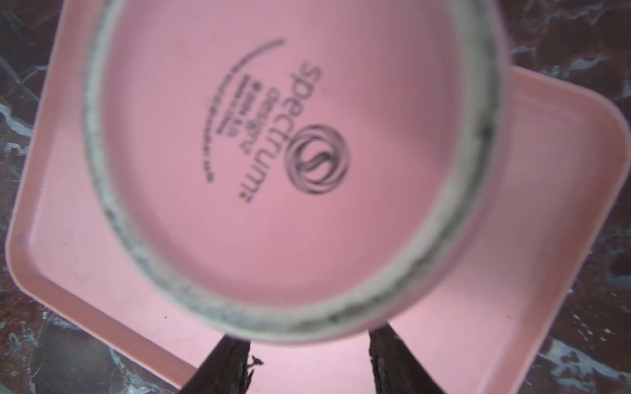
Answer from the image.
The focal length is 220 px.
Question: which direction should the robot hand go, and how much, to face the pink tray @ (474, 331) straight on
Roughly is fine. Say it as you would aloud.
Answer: Right by eleven centimetres, down by five centimetres

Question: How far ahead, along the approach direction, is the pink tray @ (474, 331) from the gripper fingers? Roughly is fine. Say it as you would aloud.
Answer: Three centimetres

